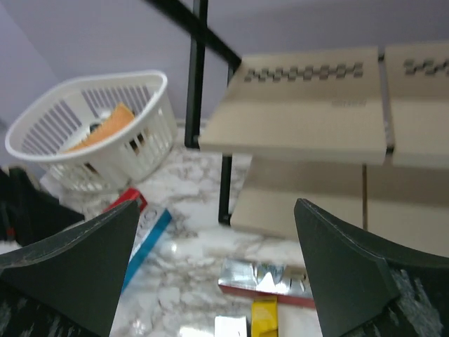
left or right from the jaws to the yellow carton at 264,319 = Right.
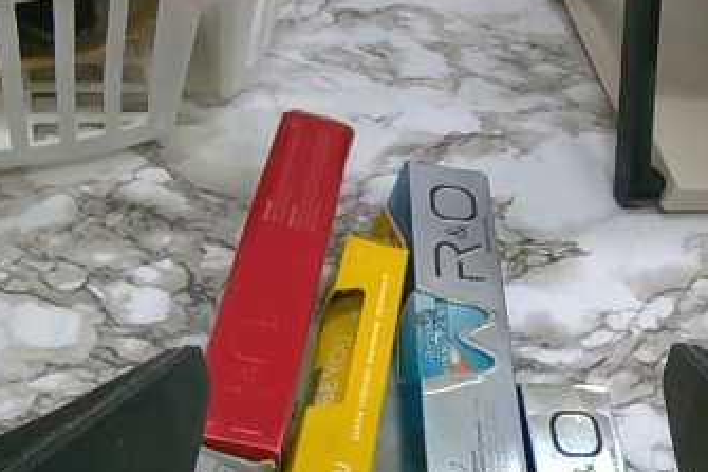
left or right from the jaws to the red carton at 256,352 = Left.
